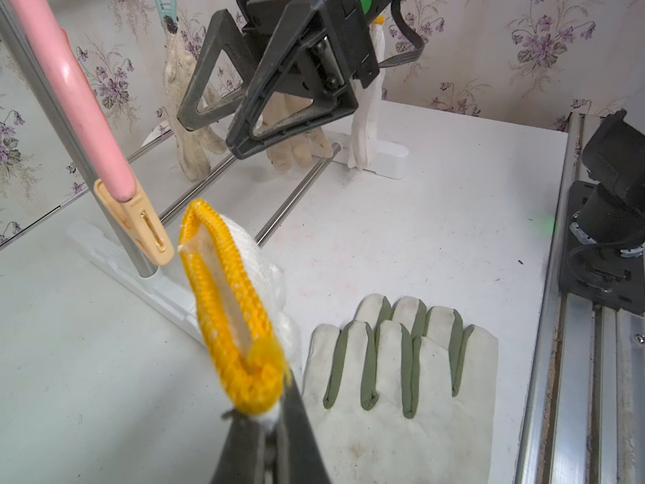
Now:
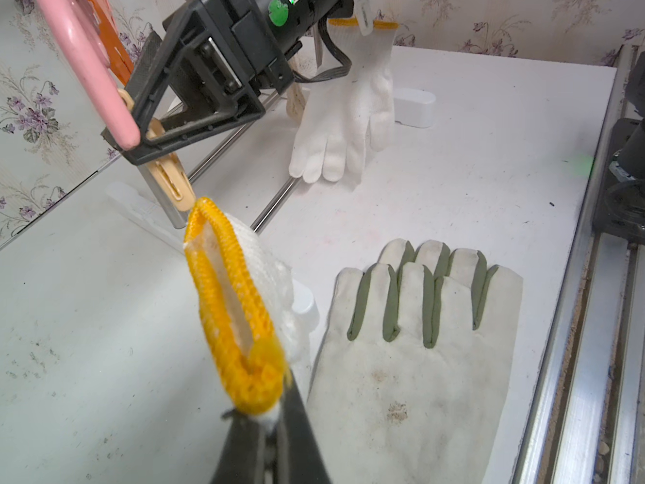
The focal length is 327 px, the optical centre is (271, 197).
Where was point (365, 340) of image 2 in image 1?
[342, 407]
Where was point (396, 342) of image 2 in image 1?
[374, 411]
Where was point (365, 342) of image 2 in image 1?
[342, 410]
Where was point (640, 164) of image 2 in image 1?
[597, 226]
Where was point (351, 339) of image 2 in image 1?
[327, 407]
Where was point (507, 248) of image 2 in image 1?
[481, 307]
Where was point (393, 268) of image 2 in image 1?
[370, 325]
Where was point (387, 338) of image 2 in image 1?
[365, 405]
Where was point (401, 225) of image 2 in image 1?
[377, 279]
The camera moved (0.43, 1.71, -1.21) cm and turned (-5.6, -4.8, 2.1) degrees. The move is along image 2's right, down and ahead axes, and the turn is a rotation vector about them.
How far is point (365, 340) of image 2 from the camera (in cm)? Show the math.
Match in image 1: (342, 407)
Lens distortion: small, but non-square pixels can throw off triangulation
Estimated depth: about 32.2 cm
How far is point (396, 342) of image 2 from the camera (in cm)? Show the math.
Match in image 1: (374, 411)
Lens distortion: small, but non-square pixels can throw off triangulation
Estimated depth: about 31.5 cm
